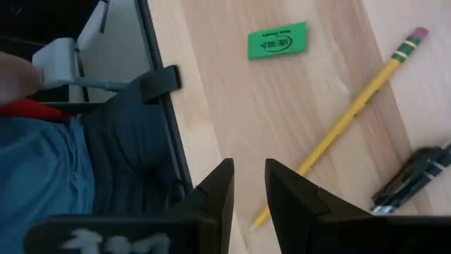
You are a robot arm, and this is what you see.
Which side of the frame, right or left, holds the dark pen located at column 412, row 180?
(a) right
(b) left
Answer: (a)
If you spun the picture half a turn, which of the yellow pencil located at column 352, row 113 or the dark pen located at column 412, row 180 would sit higher in the frame?
(a) the dark pen
(b) the yellow pencil
Answer: (a)
If a spotlight crossed the photo starting at the right edge, would it light the yellow pencil located at column 352, row 113 before or after lighting the centre?
(a) before
(b) after
Answer: (a)
Should the camera pan right to bring the dark pen located at column 412, row 180 to the centre of the shot?
(a) yes
(b) no
Answer: (a)
To close the horizontal gap between the yellow pencil located at column 352, row 113 and the gripper by moving only the gripper, should it be shifted left or right?
(a) left
(b) right
Answer: (b)
